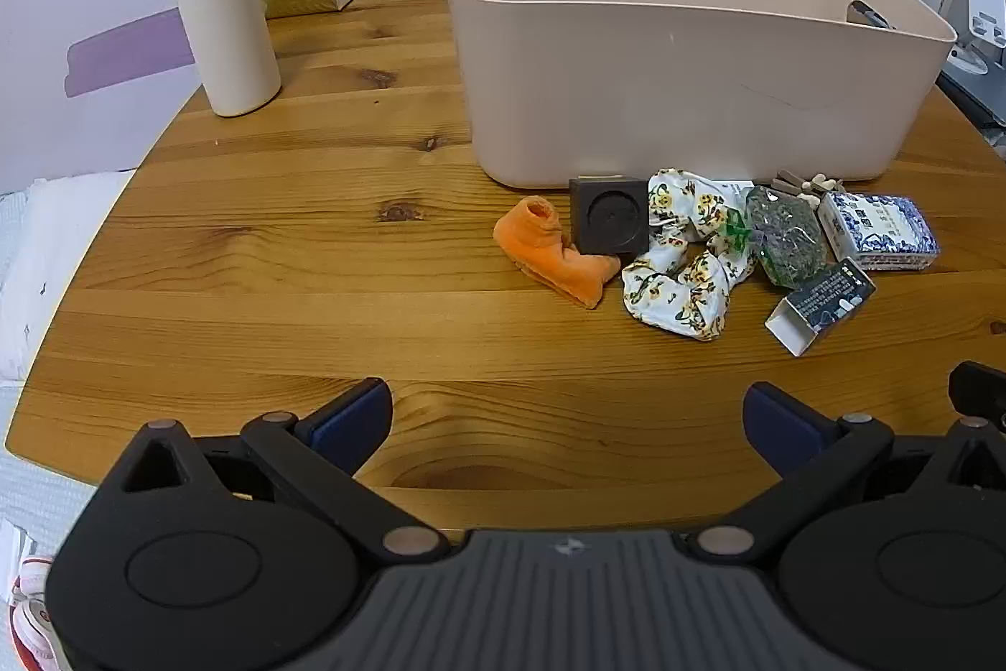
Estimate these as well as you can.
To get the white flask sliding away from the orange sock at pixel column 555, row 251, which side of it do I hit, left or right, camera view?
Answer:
right
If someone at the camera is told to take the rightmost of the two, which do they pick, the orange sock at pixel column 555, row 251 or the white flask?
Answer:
the orange sock
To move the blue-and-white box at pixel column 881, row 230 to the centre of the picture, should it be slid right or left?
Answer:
left
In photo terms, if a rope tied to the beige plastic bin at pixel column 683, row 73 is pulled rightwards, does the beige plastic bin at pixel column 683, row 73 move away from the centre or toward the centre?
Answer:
away from the centre
